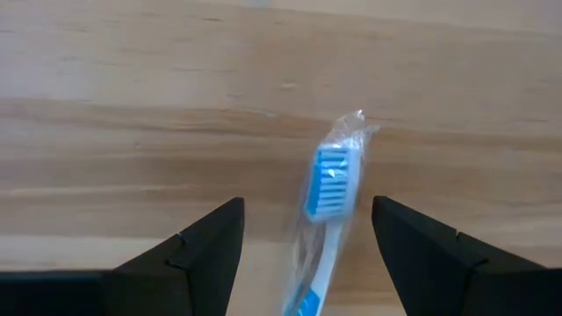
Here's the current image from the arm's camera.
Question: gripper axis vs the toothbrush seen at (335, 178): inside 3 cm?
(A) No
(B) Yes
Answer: (B) Yes

